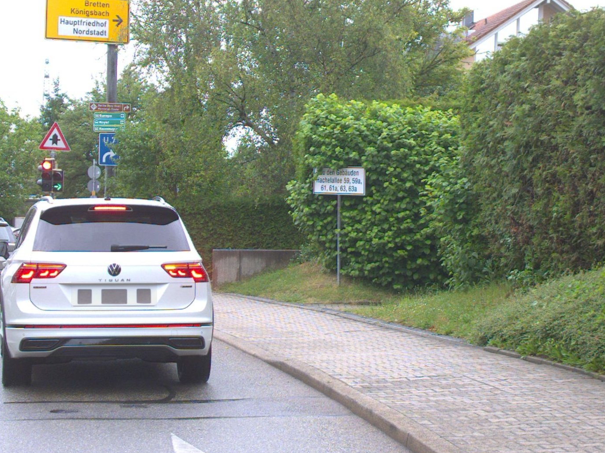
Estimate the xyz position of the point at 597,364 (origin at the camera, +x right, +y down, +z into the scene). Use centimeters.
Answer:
(252, 117, 1297)

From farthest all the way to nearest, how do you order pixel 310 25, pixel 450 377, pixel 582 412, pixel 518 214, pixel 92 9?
1. pixel 92 9
2. pixel 310 25
3. pixel 518 214
4. pixel 450 377
5. pixel 582 412

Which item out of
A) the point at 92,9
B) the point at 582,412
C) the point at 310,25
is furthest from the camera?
the point at 92,9

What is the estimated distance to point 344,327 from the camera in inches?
772

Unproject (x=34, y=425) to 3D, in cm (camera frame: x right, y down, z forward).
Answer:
(-194, 143, 1090)

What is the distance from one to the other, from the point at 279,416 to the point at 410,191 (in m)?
12.5

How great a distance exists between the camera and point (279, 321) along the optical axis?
2087cm

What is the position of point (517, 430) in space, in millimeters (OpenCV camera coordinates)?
(1419, 1342, 10021)

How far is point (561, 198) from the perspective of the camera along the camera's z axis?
57.4 feet

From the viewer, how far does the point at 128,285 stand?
12.2 meters

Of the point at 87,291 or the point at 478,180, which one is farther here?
the point at 478,180

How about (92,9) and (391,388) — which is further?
(92,9)

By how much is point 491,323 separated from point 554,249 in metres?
2.07

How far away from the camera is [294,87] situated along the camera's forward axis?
3360cm

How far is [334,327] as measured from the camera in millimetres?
19736

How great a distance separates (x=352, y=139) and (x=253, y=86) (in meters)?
7.66

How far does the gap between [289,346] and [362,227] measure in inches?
285

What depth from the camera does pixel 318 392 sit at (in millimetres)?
12983

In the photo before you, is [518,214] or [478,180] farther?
[478,180]

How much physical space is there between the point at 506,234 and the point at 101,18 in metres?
17.7

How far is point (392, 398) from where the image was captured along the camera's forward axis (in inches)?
471

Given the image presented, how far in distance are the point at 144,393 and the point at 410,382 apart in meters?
2.27

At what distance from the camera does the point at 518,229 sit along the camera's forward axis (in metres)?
18.9
